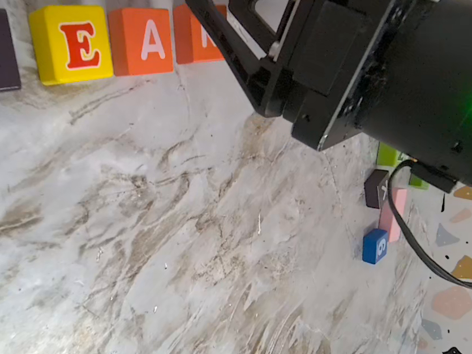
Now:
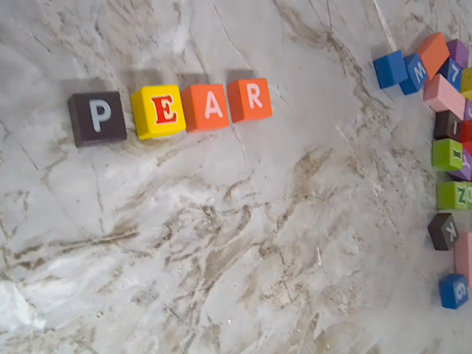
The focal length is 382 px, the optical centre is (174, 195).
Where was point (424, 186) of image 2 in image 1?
[369, 141]
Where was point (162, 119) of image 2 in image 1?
[77, 60]
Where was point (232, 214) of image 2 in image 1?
[167, 183]
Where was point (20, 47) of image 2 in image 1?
out of view
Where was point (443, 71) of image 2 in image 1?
hidden
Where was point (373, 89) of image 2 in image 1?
hidden
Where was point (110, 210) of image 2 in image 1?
out of view
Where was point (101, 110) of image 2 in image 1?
out of view
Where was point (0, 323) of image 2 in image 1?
out of view
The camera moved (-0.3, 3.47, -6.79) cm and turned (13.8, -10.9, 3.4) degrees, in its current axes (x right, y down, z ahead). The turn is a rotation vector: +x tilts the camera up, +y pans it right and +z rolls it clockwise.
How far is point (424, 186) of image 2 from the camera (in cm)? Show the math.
Match in image 1: (369, 141)
Lens distortion: small
With the camera's turn undone = (369, 141) rotated by (-13.8, 10.9, -3.4) degrees = (468, 218)
Shift in x = 468 - 424 = 44 px
Pixels from centre = 468 - 174 = 294 px
Depth = (focal length · move right - pixels from centre · move ahead) / shift = (382 · (-0.3) - 294 · (-6.79)) / 44 = (-114.6 - (-1996.26)) / 44 = 1881.66 / 44 = 42.8 cm
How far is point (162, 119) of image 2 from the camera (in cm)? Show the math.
Match in image 1: (77, 60)
Lens distortion: small, but non-square pixels can throw off triangulation
Estimated depth ≈ 24.6 cm
